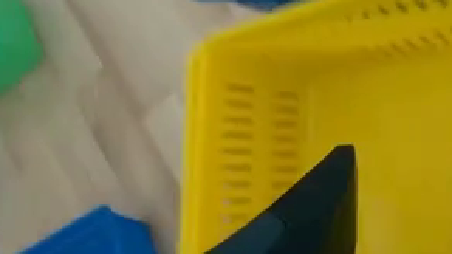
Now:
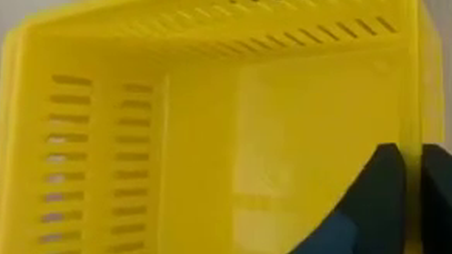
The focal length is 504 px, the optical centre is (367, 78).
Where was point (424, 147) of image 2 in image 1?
on the gripper
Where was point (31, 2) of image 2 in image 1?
[163, 32]
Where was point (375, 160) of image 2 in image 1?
on the gripper
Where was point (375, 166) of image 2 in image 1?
on the gripper
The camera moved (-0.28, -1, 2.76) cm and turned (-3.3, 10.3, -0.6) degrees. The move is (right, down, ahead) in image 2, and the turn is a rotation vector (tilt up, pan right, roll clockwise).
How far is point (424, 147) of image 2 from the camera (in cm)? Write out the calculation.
In image 1: it moves with the camera, so can't triangulate
Depth ≈ 10.3 cm
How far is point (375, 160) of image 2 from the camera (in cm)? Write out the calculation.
In image 1: it moves with the camera, so can't triangulate
Depth ≈ 9.6 cm
